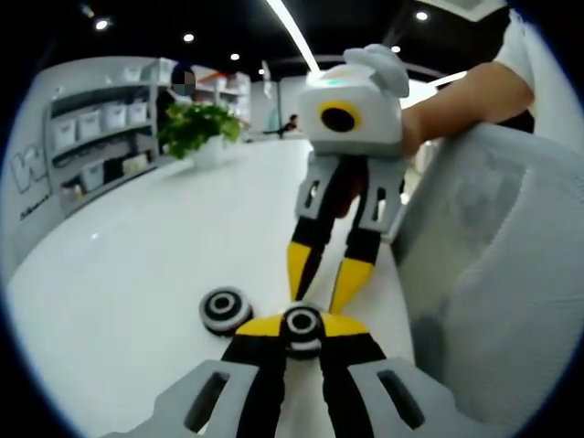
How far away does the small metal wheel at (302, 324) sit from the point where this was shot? 12 centimeters
